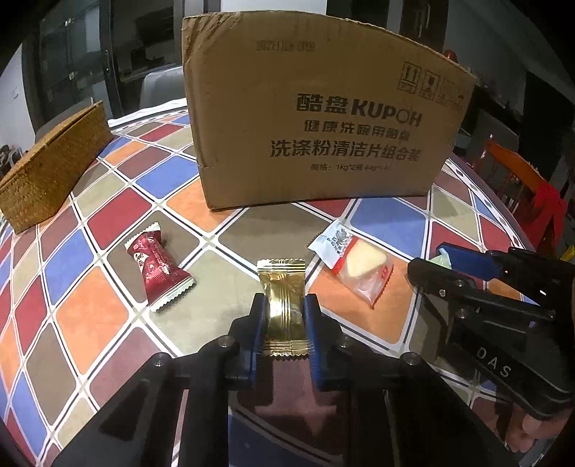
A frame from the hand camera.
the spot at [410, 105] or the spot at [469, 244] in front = The spot at [410, 105].
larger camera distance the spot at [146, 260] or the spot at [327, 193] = The spot at [327, 193].
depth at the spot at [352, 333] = 119 mm.
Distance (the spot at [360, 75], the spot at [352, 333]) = 158 mm.
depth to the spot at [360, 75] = 101 mm.
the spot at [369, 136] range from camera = 141 mm.
